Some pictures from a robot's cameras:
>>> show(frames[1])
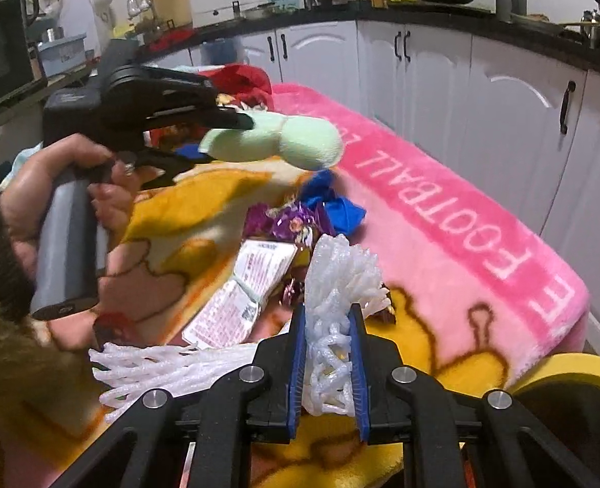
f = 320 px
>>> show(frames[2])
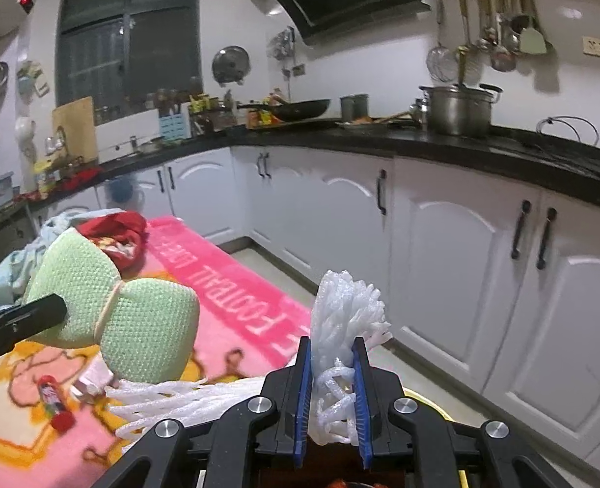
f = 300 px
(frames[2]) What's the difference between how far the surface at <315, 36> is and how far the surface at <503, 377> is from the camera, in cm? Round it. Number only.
90

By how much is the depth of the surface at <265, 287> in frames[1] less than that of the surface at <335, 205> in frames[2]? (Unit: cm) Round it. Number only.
80

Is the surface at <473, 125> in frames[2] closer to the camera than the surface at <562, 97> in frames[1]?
no

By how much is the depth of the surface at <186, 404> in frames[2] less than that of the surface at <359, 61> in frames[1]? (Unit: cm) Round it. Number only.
129

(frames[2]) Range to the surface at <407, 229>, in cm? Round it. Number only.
76

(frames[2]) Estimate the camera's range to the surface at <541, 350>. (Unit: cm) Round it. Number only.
47

